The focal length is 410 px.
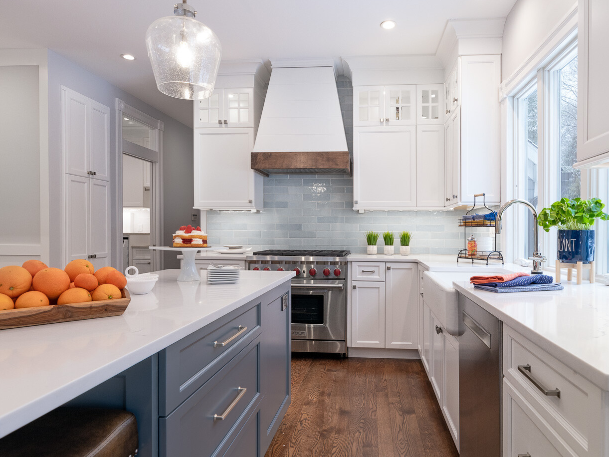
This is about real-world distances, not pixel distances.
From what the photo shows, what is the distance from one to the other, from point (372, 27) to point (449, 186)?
1472 mm

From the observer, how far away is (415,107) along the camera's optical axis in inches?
153

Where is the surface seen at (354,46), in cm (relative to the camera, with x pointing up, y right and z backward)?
(163, 47, -371)

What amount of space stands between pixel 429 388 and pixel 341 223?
1960 mm

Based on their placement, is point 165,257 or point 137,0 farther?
point 165,257

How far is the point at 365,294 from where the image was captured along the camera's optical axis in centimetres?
366

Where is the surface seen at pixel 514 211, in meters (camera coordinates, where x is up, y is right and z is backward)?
(0.13, 1.64, -3.07)

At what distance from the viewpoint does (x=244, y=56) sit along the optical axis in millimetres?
4065

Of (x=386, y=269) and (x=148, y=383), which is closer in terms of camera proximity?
(x=148, y=383)

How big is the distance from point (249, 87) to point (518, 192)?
274 cm

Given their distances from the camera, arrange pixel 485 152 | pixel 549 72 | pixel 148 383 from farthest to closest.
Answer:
pixel 485 152
pixel 549 72
pixel 148 383

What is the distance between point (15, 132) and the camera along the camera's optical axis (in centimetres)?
413

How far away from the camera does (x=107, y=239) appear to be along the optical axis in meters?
4.82

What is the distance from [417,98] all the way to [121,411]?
3.65 meters

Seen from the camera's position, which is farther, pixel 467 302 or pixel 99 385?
pixel 467 302

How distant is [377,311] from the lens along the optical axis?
3632 millimetres

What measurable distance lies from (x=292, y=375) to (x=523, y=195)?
90.3 inches

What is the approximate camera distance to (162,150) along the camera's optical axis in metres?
6.03

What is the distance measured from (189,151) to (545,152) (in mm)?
5265

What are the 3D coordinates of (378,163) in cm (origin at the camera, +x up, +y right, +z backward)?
(63, 73, -394)

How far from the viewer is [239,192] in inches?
168

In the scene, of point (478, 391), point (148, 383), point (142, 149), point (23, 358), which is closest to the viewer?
point (23, 358)

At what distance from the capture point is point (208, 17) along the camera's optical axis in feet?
10.9
